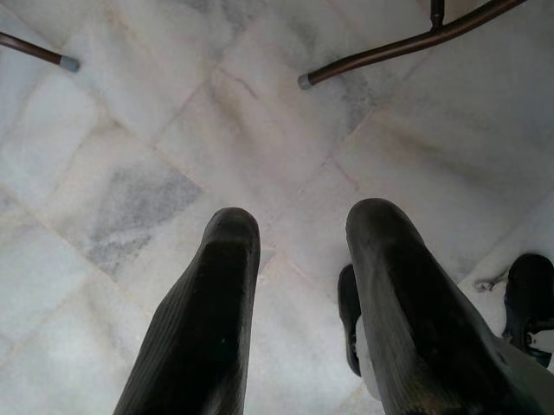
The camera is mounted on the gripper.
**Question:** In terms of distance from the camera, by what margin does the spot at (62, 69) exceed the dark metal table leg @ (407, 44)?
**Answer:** The spot at (62, 69) sits 19.0 centimetres further back.

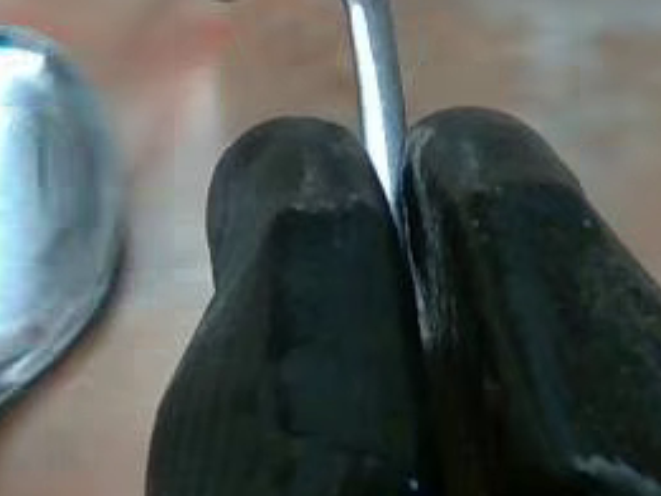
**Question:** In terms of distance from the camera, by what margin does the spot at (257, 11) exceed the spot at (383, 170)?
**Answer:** The spot at (257, 11) sits 8.0 centimetres further back.

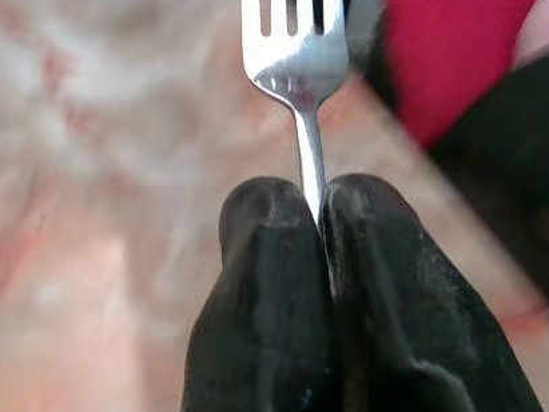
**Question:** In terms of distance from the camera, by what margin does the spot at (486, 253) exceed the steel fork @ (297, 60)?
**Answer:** The spot at (486, 253) sits 13.6 centimetres further back.

